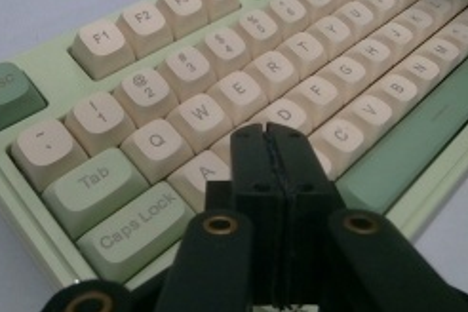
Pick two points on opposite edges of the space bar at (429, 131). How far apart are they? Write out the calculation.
Physical size ≈ 1.7 cm
Edge pixels: (411, 113), (443, 145)
Apparent size = √((443 − 411)² + (145 − 113)²) = 45 px
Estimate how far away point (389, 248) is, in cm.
6.0
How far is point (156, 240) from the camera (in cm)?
11.7
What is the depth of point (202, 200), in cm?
12.5
